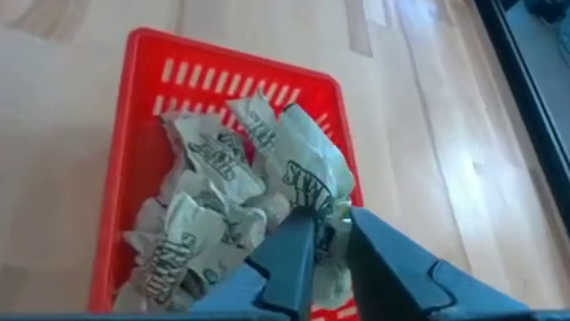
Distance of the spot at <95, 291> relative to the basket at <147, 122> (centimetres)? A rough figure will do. About 12 cm, straight-line.
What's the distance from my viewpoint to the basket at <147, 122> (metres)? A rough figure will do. Looks like 0.23 m.
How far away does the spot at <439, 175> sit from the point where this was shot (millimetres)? Somewhere near 322 mm.
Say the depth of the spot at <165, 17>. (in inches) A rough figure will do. Close to 11 in.
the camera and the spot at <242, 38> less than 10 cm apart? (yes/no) no
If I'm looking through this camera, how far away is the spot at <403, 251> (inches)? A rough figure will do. Somewhere near 3 in.
